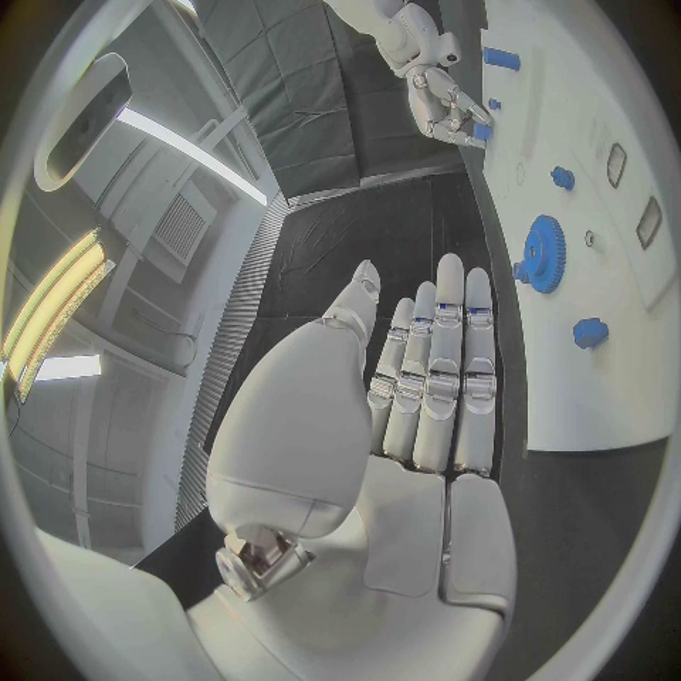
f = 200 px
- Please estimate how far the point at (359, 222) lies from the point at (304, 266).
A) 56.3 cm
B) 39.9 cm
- B) 39.9 cm
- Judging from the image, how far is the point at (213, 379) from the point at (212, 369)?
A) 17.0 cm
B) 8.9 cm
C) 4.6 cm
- B) 8.9 cm
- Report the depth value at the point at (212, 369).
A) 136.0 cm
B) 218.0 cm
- A) 136.0 cm
